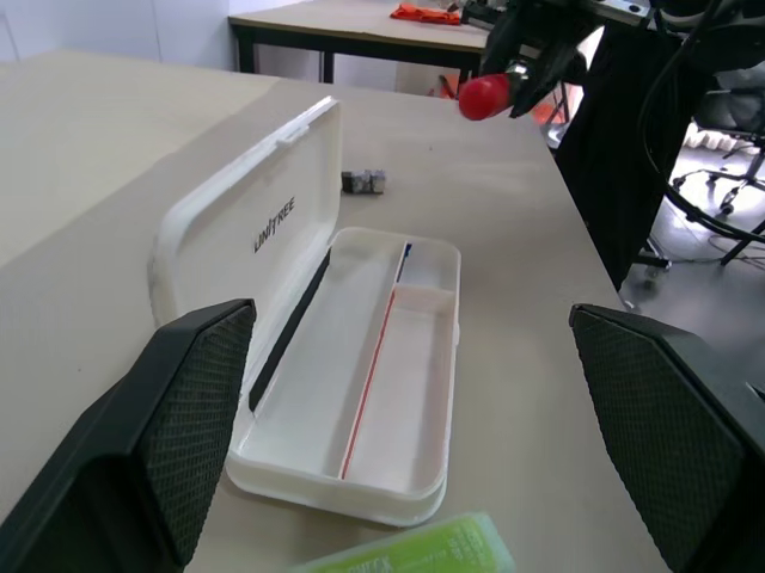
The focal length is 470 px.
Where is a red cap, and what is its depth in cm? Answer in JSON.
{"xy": [484, 96], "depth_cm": 26.1}
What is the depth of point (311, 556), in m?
0.16
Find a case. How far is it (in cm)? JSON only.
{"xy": [343, 420], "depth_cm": 20.4}
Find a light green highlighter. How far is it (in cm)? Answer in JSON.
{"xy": [463, 543], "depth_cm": 15.5}
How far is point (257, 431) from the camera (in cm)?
19.7
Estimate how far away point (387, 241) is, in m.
0.34
